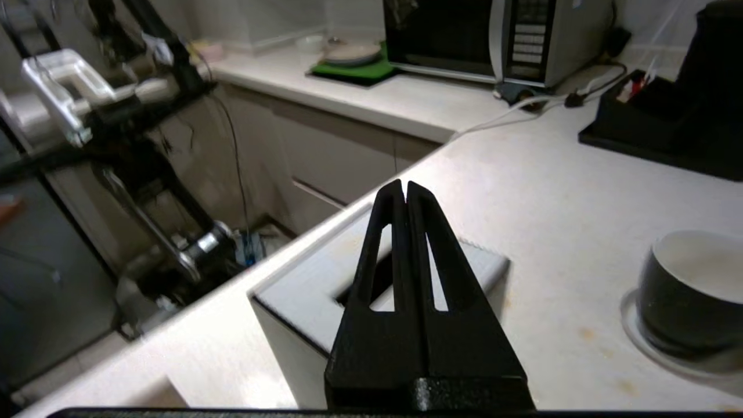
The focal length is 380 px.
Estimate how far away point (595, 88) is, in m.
0.875
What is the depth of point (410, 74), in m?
1.125
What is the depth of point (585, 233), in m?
0.502
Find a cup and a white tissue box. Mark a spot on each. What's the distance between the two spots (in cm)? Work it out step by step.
Cup: pixel (691, 296), depth ≈ 30.2 cm
White tissue box: pixel (313, 290), depth ≈ 25.4 cm
Offset across the image ≈ 29.4 cm
Depth offset = 30.2 − 25.4 = 4.8 cm
Straight-line distance = √(offset across the image² + depth offset²) = √(29.4² + 4.8²) = 29.8 cm
